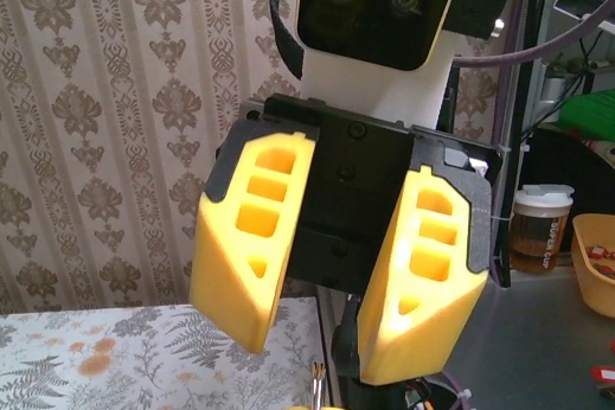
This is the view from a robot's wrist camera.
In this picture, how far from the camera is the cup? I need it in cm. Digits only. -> 71.7
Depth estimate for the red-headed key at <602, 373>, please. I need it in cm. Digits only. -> 55.2
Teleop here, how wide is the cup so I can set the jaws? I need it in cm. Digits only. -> 8.5
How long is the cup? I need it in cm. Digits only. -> 14.3
